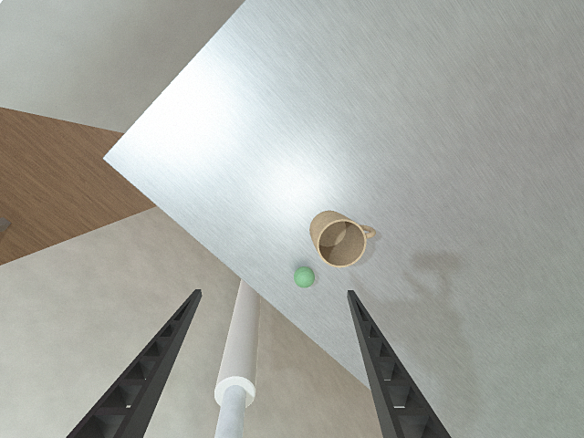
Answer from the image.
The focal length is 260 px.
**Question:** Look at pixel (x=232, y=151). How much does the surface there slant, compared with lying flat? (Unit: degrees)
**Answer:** Roughly 0 deg

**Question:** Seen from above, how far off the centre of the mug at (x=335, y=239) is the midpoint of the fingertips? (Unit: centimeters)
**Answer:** Roughly 13.2 centimetres

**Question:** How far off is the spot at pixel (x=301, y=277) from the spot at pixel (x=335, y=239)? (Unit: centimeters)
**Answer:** Roughly 10.5 centimetres

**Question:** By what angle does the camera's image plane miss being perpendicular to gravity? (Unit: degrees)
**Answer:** Roughly 13 deg

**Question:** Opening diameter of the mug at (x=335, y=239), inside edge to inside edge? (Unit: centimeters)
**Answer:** Roughly 7.8 centimetres

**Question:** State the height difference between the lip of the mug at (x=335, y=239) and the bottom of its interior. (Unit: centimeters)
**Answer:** Roughly 9.6 centimetres

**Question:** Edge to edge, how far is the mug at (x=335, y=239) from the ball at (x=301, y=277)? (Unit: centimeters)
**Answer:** Roughly 4.4 centimetres

